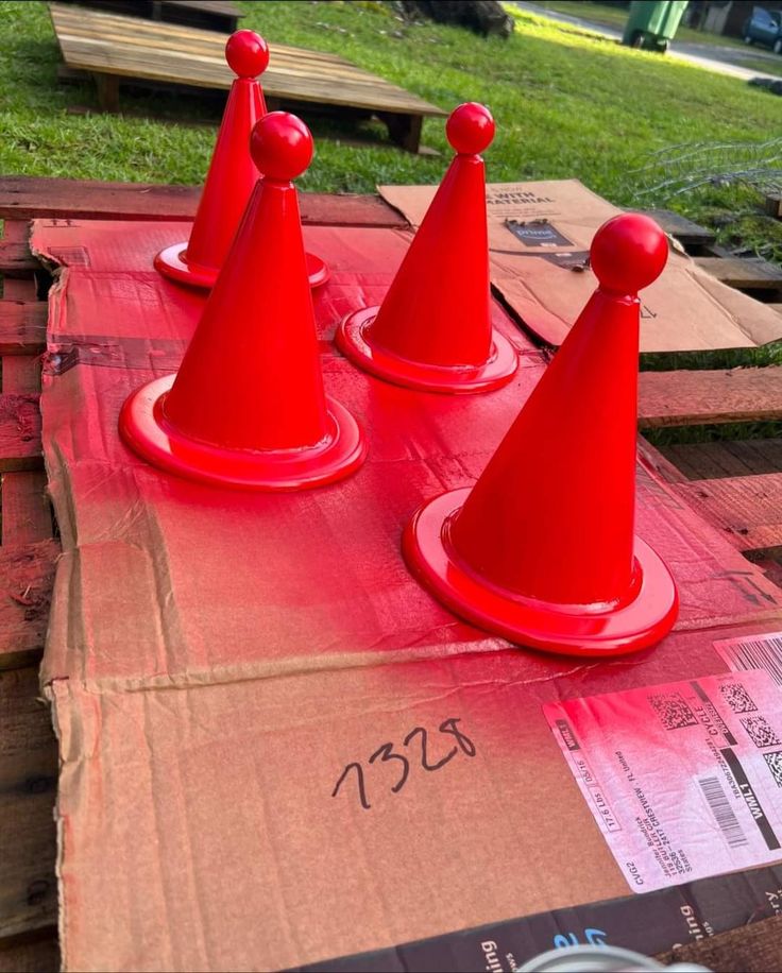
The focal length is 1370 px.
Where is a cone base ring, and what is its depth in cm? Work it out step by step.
Pixel: (534, 613)
Edge pixels: (403, 551), (666, 632)
Size in pixels = √((666 − 403)² + (632 − 551)²) = 275 px
True size ≈ 14.1 cm
Distance = focal length × true size ÷ size in pixels = 1370 × 14.1 ÷ 275 = 70.2 cm
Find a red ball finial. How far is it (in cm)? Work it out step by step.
Pixel: (628, 253)
Edge pixels: (607, 290), (649, 218)
Size in pixels = √((649 − 607)² + (290 − 218)²) = 83 px
True size ≈ 3.9 cm
Distance = focal length × true size ÷ size in pixels = 1370 × 3.9 ÷ 83 = 64.4 cm
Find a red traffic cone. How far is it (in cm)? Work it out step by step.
Pixel: (562, 491)
Edge pixels: (524, 644), (632, 217)
Size in pixels = √((632 − 524)² + (644 − 217)²) = 440 px
True size ≈ 22.5 cm
Distance = focal length × true size ÷ size in pixels = 1370 × 22.5 ÷ 440 = 70.1 cm
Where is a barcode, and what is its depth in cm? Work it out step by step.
Pixel: (723, 812)
Edge pixels: (706, 778), (740, 847)
Size in pixels = √((740 − 706)² + (847 − 778)²) = 77 px
True size ≈ 3.5 cm
Distance = focal length × true size ÷ size in pixels = 1370 × 3.5 ÷ 77 = 62.3 cm
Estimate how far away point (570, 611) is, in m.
0.70
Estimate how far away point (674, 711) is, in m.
0.67
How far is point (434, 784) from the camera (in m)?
0.61
